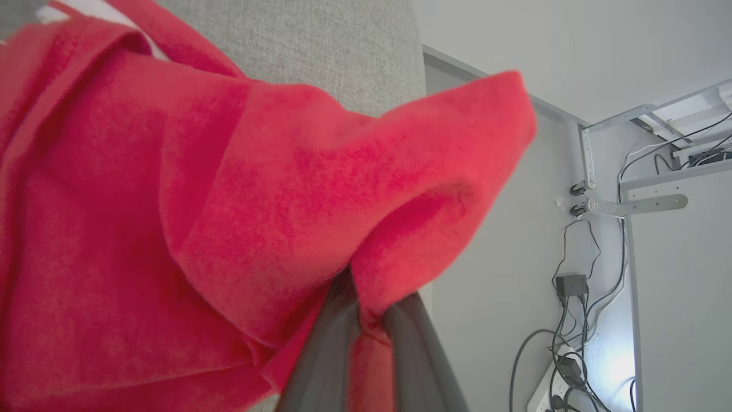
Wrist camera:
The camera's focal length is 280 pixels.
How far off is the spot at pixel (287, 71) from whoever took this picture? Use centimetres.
20.6 cm
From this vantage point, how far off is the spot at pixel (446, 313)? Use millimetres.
590 mm
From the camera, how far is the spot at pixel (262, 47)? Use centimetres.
20.1 cm
